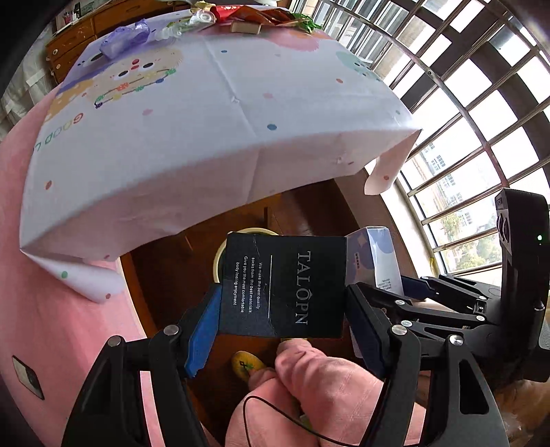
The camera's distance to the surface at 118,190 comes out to 17.7cm.
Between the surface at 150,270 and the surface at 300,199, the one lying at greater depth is the surface at 300,199.
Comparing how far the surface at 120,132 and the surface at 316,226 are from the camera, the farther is the surface at 316,226.
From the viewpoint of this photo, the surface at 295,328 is 10.2cm away.
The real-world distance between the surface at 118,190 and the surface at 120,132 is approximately 8.8cm.
